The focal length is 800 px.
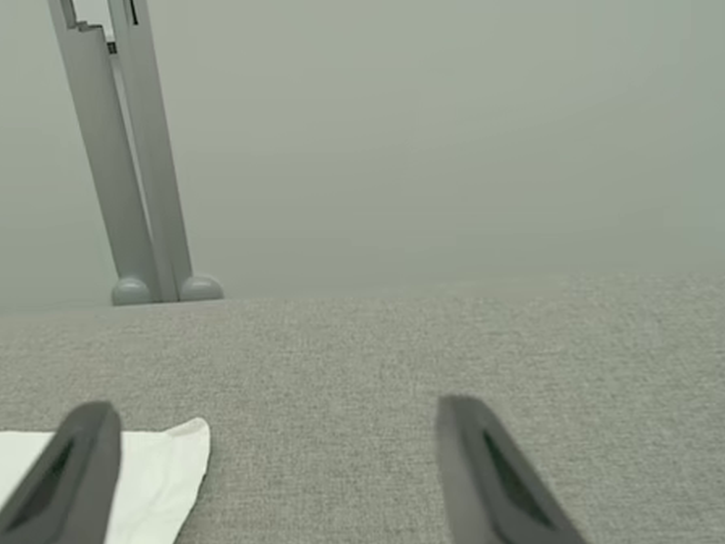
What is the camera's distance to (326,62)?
0.659 metres

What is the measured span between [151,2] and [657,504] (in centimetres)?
52.6

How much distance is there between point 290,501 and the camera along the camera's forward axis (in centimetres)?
28.5

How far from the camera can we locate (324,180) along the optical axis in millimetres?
704

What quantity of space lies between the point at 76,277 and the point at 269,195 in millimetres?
208

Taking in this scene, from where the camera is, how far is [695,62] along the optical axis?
26.40 inches

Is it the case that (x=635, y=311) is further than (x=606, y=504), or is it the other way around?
(x=635, y=311)

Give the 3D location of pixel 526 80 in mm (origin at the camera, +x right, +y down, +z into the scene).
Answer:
(126, -148, 671)

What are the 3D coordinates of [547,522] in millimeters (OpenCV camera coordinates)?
(20, 27, 86)

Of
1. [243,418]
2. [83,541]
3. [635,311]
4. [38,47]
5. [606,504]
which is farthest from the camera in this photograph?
[38,47]

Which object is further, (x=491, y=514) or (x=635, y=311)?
(x=635, y=311)

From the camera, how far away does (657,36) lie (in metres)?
0.661

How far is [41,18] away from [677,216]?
1.815 ft

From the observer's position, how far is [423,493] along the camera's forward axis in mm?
290

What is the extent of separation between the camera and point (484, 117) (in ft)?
2.242

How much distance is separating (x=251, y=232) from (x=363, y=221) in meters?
0.100

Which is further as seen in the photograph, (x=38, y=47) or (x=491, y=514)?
(x=38, y=47)

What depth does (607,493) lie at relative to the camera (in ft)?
0.947

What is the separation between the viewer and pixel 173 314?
42.9 cm

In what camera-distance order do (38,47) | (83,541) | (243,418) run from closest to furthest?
1. (83,541)
2. (243,418)
3. (38,47)

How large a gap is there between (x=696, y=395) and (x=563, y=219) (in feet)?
1.300

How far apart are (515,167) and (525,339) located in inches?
13.32

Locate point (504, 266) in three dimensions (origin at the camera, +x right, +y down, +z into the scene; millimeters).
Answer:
(125, -3, 745)
